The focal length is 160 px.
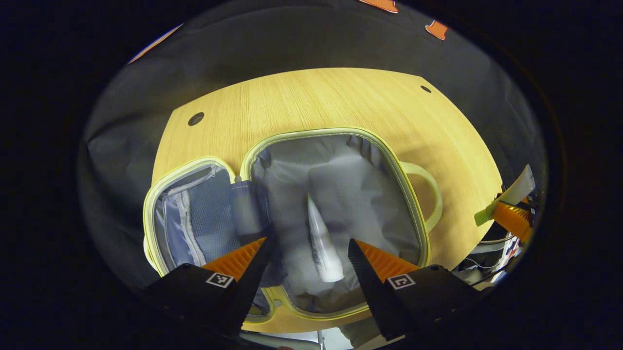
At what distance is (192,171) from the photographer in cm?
22.2

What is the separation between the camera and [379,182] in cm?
24.2

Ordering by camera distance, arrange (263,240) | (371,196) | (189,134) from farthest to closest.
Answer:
(189,134) → (371,196) → (263,240)

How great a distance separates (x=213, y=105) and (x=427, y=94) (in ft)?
2.64

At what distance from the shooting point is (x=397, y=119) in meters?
0.35

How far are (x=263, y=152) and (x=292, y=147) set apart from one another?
4.8 centimetres

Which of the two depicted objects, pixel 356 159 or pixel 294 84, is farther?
pixel 294 84

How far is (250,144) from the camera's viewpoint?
31.4 cm

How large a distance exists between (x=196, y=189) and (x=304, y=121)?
282 mm

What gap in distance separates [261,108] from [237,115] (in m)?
0.07

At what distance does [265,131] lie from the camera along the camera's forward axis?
1.075ft

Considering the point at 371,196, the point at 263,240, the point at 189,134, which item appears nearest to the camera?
the point at 263,240

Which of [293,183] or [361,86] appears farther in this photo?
[361,86]

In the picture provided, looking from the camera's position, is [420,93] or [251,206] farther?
[420,93]

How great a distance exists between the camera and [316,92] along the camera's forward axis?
1.238 ft

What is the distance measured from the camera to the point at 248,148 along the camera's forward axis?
0.31 meters

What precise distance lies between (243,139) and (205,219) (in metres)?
0.21

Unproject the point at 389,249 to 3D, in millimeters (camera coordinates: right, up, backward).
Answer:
(126, -131, -204)

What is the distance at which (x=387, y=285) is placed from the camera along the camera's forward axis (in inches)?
2.48

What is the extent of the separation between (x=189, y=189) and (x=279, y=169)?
18.1cm

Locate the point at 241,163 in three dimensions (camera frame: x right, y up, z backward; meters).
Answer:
(-0.142, 0.034, -0.295)

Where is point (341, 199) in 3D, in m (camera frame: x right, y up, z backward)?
(0.050, -0.040, -0.246)

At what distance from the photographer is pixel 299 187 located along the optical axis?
9.97 inches
